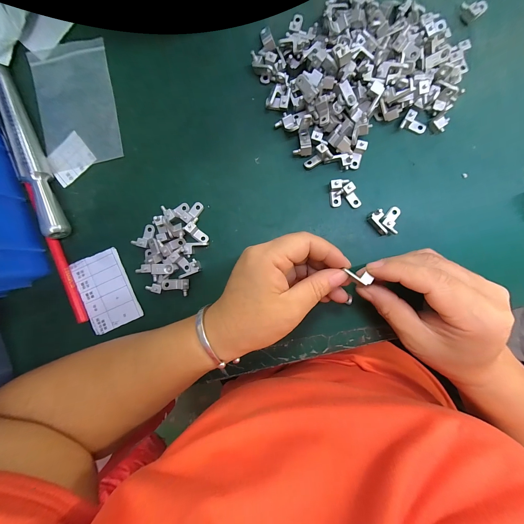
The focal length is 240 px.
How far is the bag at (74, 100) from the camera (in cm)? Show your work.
Edges: (73, 41), (96, 163)
Physical size ≈ 12.5 cm
Size in pixels = √((96 - 73)² + (163 - 41)²) = 124 px
Depth = focal length × physical size / size in pixels = 240 × 12.5 / 124 = 24.2 cm
